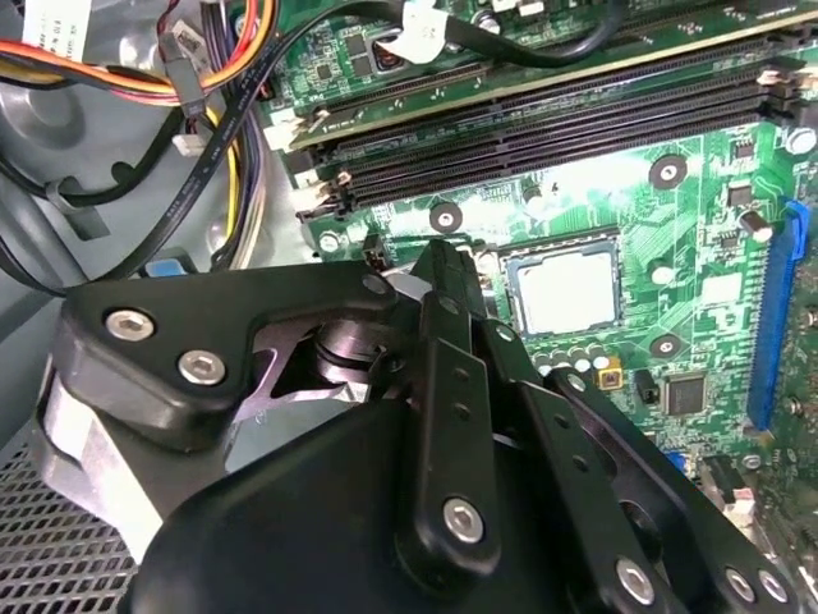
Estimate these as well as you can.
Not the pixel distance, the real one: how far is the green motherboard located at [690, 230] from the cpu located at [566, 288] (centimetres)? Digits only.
4.7

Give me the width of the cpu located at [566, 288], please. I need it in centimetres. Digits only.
3.8

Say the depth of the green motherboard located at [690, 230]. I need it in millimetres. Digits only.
177

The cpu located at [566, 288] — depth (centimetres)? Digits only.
18.6

